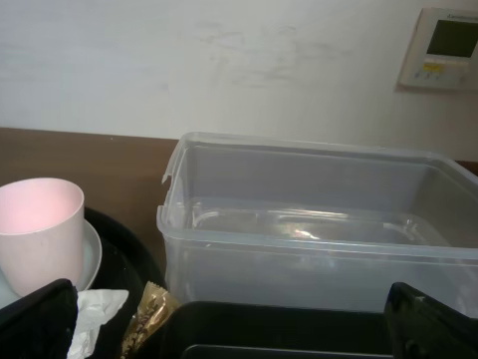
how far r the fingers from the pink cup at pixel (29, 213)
About 0.273 m.

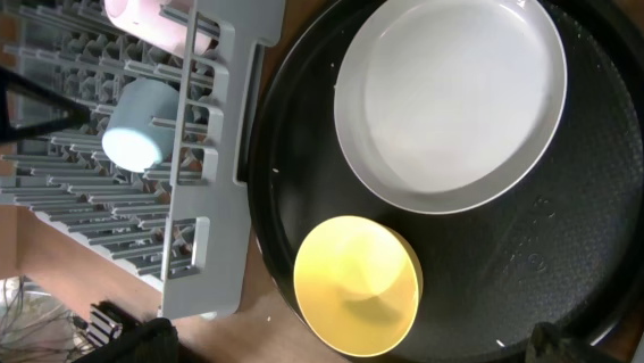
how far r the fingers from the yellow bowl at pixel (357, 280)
About 0.268 m.

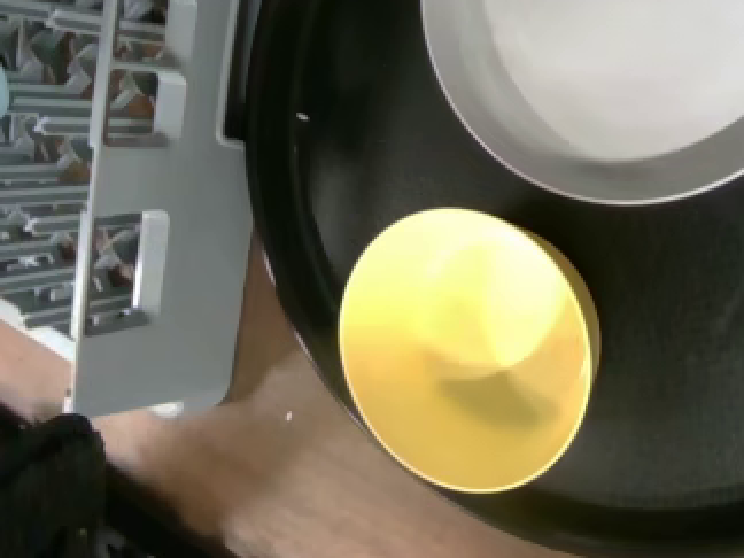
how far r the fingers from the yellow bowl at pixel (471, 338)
About 0.267 m.

